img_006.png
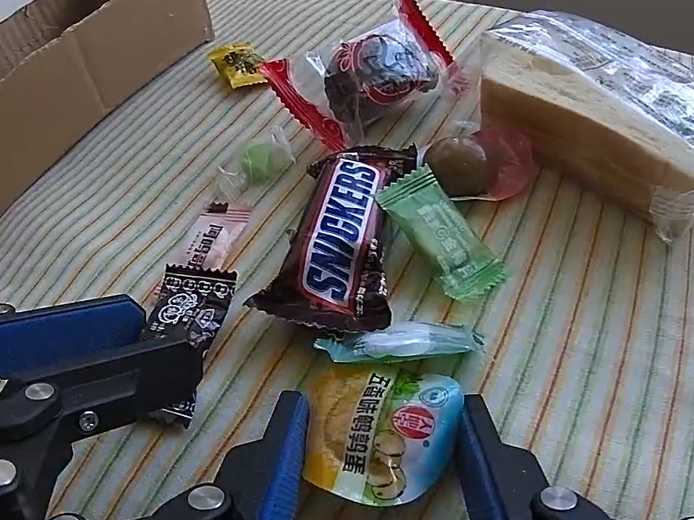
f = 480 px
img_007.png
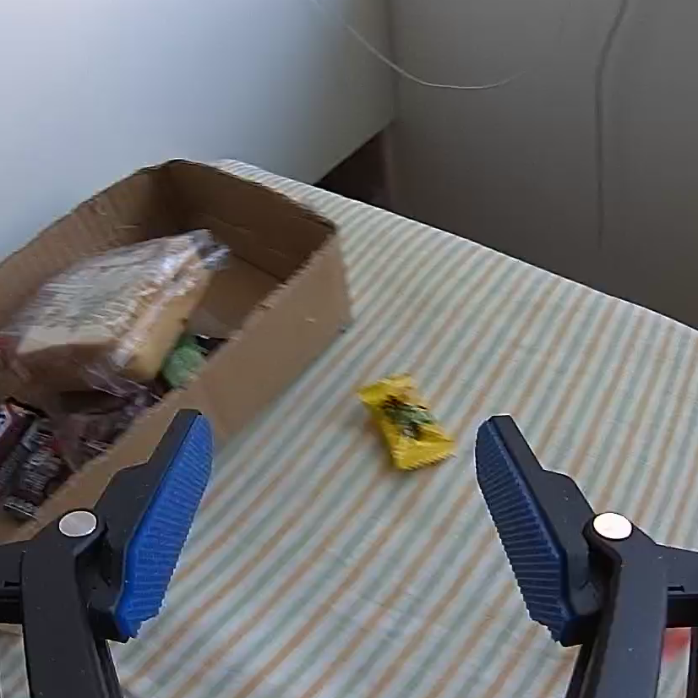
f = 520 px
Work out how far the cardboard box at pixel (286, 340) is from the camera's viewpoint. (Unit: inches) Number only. 9.6
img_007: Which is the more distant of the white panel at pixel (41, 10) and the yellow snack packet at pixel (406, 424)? white panel
